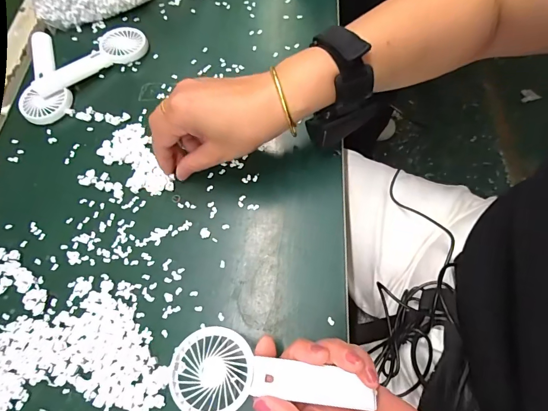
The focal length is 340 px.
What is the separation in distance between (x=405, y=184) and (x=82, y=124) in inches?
16.43

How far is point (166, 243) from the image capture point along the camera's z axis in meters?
0.33

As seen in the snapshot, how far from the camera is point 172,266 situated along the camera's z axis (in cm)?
31.7

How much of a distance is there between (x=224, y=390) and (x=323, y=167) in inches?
8.87

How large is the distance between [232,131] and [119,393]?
0.23 meters

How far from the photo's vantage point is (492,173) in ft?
3.82

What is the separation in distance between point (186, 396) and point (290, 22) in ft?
1.41

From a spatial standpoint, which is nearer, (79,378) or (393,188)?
(79,378)

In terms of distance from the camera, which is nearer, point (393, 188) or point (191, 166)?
point (191, 166)

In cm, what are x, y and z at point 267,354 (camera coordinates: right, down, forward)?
(-0.4, 10.7, 24.2)

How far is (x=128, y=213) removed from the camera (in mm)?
341

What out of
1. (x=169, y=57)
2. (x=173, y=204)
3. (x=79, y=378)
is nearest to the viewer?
(x=79, y=378)

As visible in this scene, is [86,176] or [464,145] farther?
[464,145]

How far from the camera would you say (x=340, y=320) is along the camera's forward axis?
288 millimetres

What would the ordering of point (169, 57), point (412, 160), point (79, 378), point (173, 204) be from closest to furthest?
point (79, 378)
point (173, 204)
point (169, 57)
point (412, 160)

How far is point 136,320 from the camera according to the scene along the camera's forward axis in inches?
11.77

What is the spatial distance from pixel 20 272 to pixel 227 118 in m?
0.25

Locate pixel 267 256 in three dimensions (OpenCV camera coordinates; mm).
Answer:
(-6, 48, 315)

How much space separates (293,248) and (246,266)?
0.158 ft

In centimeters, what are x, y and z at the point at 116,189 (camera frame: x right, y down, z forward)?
(-16.4, -1.7, 35.0)

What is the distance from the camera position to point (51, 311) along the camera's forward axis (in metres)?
0.30

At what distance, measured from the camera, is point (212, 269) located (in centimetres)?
31.3

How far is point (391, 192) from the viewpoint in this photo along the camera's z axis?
1.471ft
